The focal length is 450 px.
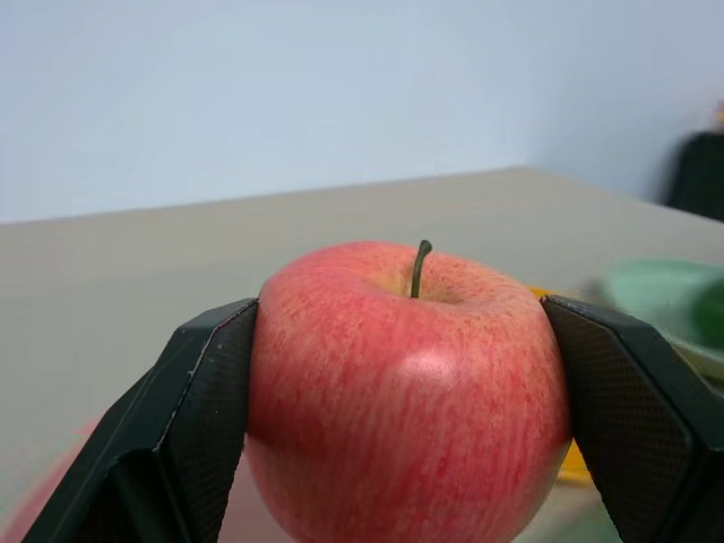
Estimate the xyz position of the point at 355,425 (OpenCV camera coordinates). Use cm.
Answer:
(-0.1, 2.4, 7.1)

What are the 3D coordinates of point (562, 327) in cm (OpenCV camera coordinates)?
(4.0, 1.1, 8.9)

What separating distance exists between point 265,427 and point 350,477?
1.8 centimetres

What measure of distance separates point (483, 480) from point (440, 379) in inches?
0.68

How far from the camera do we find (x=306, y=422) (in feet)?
0.243

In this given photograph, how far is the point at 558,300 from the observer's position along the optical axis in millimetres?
94

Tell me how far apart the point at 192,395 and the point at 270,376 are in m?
0.017

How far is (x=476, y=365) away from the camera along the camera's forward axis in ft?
0.243

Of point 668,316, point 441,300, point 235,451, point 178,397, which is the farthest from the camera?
point 668,316

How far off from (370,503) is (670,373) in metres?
0.049

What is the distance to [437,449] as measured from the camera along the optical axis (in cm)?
6.9

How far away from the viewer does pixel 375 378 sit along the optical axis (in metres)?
0.072

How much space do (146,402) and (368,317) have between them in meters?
0.037

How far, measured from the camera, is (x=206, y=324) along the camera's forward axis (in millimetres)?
79

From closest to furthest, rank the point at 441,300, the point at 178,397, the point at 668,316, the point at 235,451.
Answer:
1. the point at 178,397
2. the point at 235,451
3. the point at 441,300
4. the point at 668,316

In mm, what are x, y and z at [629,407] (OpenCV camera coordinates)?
(41, 21, 67)

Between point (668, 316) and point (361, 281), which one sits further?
point (668, 316)

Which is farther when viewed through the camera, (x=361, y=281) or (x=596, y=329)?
(x=361, y=281)

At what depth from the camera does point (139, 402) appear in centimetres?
6.2

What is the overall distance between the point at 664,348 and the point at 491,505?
0.037m

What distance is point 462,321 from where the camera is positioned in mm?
81

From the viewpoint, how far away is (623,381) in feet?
0.227
